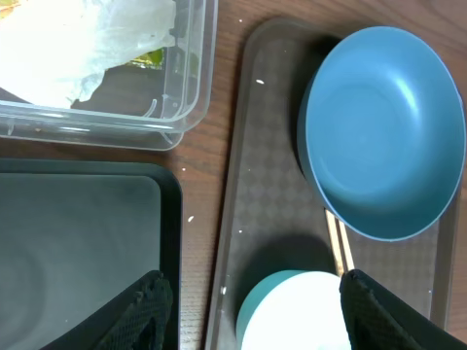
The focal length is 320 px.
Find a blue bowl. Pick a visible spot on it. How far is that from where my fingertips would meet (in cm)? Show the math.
Where the fingertips would meet: pixel (249, 287), depth ≈ 9.5 cm
Blue bowl: pixel (382, 122), depth ≈ 35.2 cm
Ahead = object depth − fingertip depth = 35.2 − 9.5 = 25.7 cm
Right of the fingertips ≈ 14.6 cm
Down from the fingertips ≈ -9.4 cm
Total distance = √(ahead² + right² + down²) = √(25.7² + 14.6² + (-9.4)²) = 31.0 cm
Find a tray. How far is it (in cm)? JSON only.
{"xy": [274, 241], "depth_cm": 30.3}
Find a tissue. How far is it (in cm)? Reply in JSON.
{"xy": [46, 54], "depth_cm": 19.0}
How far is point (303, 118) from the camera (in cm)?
27.7
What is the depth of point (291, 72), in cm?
31.0
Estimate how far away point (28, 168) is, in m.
0.218
